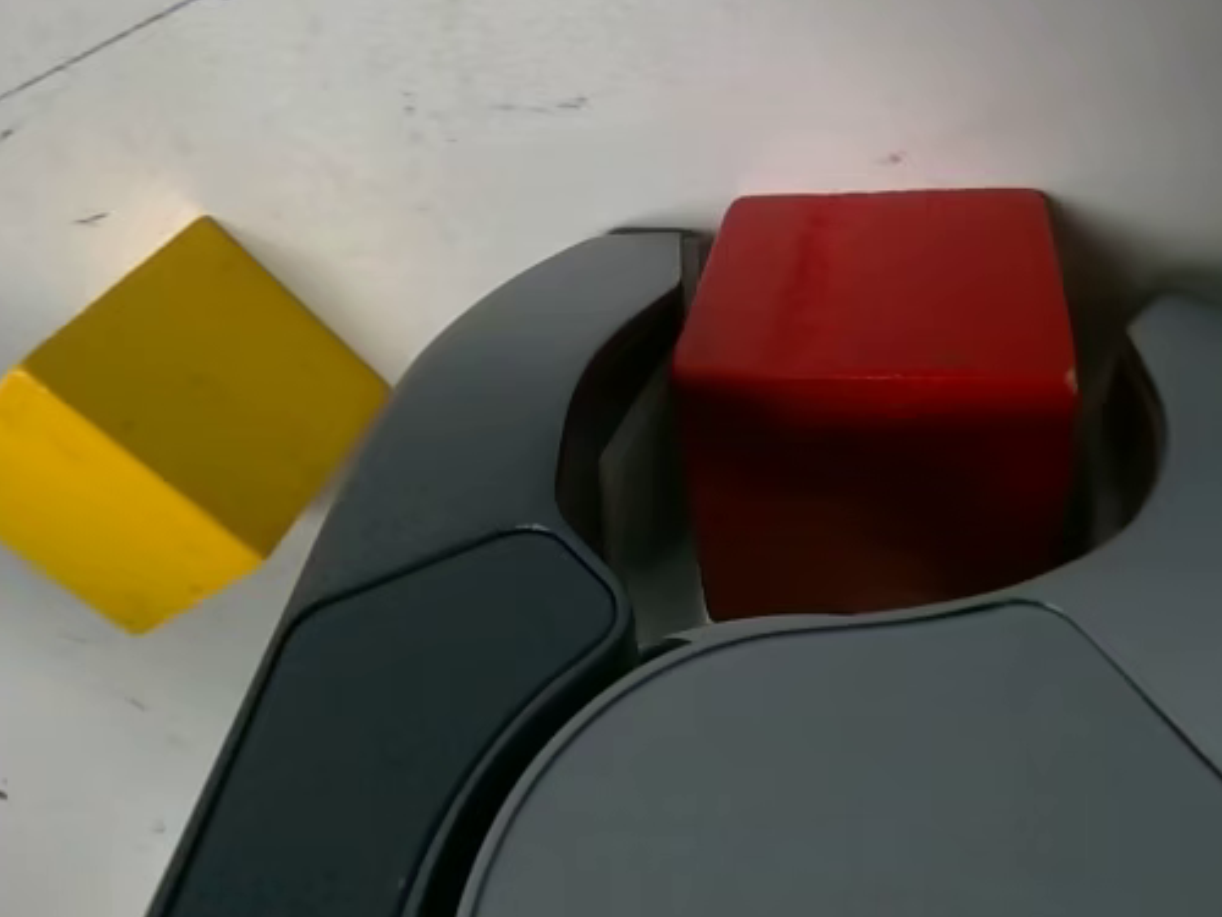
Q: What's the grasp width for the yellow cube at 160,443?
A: ~4.0 centimetres
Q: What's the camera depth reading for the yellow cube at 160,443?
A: ~13.1 centimetres
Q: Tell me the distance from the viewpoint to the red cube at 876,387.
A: ~9.4 centimetres
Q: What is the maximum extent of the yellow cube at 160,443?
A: ~5.6 centimetres
